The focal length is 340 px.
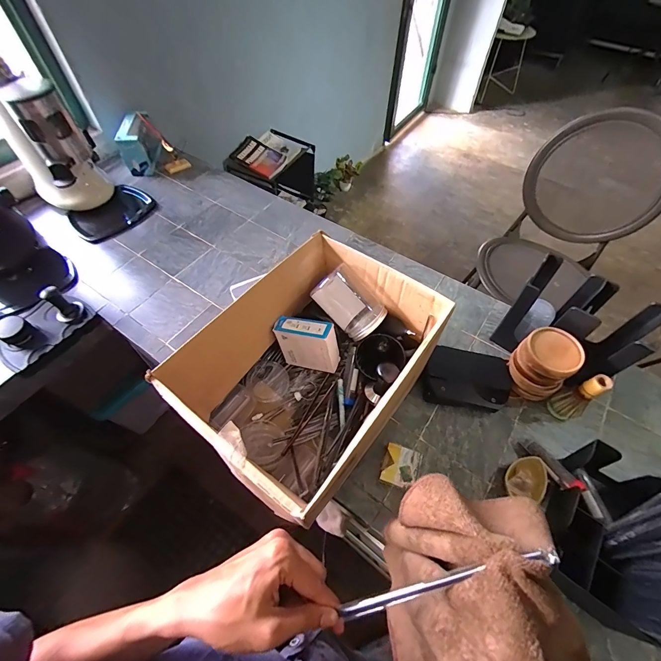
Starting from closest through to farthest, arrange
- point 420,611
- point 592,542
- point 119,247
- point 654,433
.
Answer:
point 420,611, point 592,542, point 654,433, point 119,247

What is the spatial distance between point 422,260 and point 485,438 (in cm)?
207.9

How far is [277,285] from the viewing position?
62.5cm

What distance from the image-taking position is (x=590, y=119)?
1.117 m

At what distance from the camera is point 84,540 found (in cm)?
140.1

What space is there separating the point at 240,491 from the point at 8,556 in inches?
34.69

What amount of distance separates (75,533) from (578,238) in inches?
90.76

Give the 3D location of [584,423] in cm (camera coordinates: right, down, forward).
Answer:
(54.0, 19.7, 71.9)

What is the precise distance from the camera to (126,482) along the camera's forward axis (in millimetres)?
1500

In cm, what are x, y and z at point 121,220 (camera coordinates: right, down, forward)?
(-69.7, -36.5, 112.7)

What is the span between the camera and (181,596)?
0.301 metres

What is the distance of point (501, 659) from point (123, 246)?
116.1cm

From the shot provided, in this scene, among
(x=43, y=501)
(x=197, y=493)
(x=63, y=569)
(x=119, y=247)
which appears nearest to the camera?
(x=119, y=247)

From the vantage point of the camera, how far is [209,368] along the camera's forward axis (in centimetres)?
57.4

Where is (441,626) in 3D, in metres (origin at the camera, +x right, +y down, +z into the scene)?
(0.098, 0.260, 0.297)

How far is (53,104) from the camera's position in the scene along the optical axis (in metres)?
0.870

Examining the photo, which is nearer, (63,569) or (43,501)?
(43,501)

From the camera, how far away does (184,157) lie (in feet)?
4.234

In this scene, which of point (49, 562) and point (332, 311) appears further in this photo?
point (49, 562)

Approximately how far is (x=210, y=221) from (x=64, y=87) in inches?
29.26

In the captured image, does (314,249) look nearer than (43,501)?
Yes

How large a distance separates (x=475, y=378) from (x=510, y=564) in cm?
53.1

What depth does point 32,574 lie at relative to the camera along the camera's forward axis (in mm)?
1160
